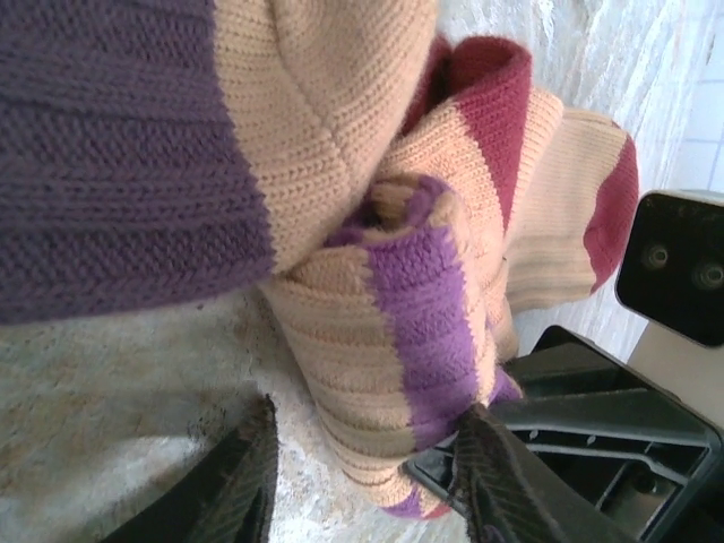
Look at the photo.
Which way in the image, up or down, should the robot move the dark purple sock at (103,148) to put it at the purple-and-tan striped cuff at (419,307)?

down

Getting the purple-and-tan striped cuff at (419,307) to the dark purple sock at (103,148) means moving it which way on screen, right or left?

left

